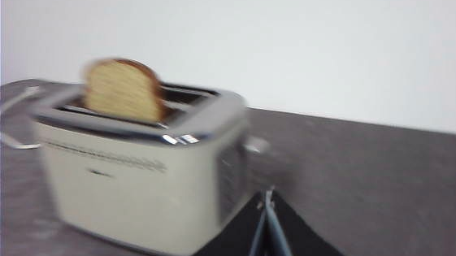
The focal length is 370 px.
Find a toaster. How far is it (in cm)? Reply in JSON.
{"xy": [139, 171], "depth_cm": 39.2}
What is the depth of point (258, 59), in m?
0.83
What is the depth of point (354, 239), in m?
0.49
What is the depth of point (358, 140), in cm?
73.8
